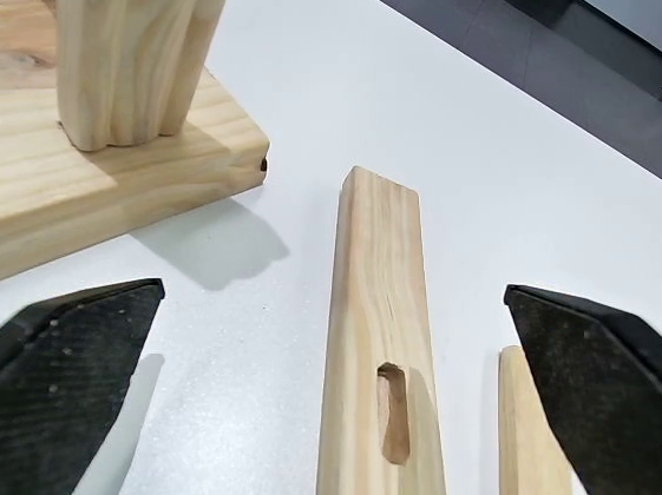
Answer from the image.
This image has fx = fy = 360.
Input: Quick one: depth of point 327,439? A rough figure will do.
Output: 4 in
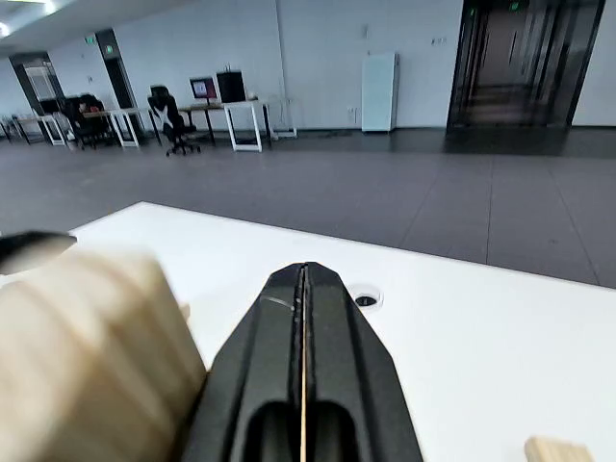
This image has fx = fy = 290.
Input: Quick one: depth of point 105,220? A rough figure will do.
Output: 28 in
